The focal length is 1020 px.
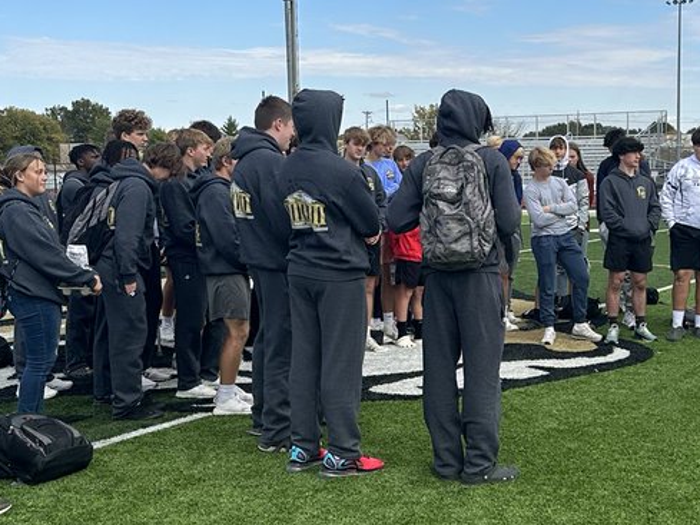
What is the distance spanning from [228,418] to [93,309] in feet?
6.42

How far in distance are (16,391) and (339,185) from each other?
13.5 feet

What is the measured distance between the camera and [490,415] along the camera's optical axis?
5.63 metres

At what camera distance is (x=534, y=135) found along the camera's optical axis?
6164cm

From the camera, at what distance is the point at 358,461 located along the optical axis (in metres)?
6.02

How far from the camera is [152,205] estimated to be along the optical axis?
300 inches

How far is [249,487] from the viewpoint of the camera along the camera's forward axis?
5.84 m

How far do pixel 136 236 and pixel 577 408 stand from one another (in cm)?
336

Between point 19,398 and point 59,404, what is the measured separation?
151cm

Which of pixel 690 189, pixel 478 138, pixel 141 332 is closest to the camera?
pixel 478 138

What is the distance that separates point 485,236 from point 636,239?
15.4 ft

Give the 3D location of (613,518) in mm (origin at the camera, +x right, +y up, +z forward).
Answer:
(1317, -1286, 4957)

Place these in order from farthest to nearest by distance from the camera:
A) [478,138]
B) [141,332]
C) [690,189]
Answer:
[690,189], [141,332], [478,138]

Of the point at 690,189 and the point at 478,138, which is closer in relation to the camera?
the point at 478,138

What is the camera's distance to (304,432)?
6105 mm

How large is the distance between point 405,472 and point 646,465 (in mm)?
1413

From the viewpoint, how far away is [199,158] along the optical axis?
8514 mm

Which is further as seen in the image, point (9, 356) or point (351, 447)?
point (9, 356)

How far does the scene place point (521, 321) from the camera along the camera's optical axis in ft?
37.4

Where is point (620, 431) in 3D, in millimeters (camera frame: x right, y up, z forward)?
(1800, -1128, 6596)

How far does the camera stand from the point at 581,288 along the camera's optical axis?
10.5 meters

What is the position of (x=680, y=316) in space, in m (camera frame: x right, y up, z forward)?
(3.33, -0.55, 9.93)

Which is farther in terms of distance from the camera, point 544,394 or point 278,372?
point 544,394
